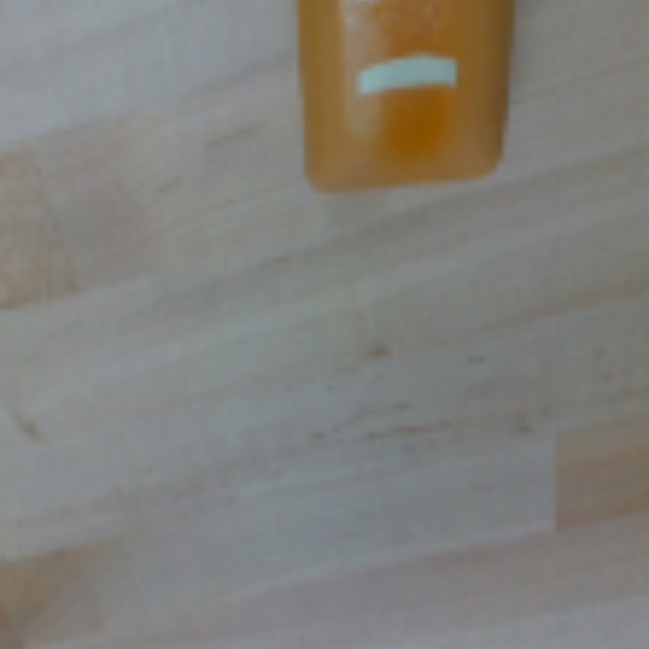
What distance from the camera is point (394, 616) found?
26.9cm

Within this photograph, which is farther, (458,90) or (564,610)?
(564,610)

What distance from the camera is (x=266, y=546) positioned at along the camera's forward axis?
25.1cm

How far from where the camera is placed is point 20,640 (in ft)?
0.882

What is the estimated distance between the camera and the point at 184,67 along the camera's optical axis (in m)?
0.175

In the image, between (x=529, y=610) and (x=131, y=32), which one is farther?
(x=529, y=610)

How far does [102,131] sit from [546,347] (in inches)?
5.27

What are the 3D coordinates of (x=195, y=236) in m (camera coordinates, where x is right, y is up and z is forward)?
(-0.035, 0.018, 0.197)

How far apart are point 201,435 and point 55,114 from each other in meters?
0.086

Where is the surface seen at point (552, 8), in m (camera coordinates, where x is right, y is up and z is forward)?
(0.055, 0.057, 0.174)

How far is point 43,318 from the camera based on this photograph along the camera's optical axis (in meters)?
0.207

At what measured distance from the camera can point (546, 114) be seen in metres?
0.185

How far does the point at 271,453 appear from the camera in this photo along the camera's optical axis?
232 mm

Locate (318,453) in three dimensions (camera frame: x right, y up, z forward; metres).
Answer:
(-0.002, -0.031, 0.233)

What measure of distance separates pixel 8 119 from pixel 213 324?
0.066 meters

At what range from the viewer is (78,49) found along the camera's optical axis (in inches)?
6.83

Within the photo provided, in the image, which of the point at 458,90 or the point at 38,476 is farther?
the point at 38,476

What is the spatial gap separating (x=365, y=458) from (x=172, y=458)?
6.2 cm

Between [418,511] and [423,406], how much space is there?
35 millimetres

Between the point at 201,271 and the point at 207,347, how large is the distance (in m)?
0.020

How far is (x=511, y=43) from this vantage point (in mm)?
166
